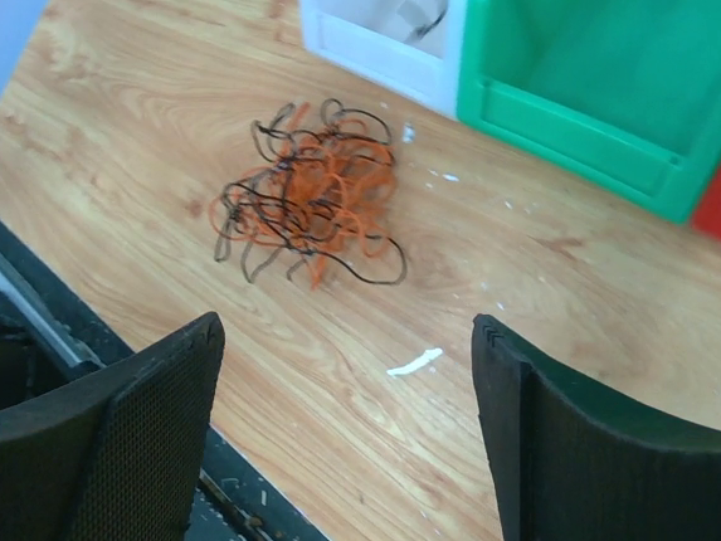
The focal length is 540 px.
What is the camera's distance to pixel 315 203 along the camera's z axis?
30.4 centimetres

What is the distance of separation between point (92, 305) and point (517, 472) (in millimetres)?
416

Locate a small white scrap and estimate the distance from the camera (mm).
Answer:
[415,364], 299 mm

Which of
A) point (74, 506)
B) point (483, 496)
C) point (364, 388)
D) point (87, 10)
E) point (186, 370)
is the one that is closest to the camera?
point (74, 506)

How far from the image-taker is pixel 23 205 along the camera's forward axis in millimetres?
516

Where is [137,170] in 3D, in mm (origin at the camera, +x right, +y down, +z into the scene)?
(-183, -82, 445)

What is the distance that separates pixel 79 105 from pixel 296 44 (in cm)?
24.4

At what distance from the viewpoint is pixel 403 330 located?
306mm

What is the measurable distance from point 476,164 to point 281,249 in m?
0.138

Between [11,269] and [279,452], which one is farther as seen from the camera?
[11,269]

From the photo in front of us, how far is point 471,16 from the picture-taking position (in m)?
0.240

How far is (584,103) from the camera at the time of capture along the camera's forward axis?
27.8 cm

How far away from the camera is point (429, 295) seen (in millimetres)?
303

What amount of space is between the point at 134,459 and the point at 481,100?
227 millimetres

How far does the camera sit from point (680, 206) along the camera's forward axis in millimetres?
219

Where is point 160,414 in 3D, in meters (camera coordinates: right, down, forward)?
(-0.039, 0.028, 0.106)

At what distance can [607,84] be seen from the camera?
0.274m
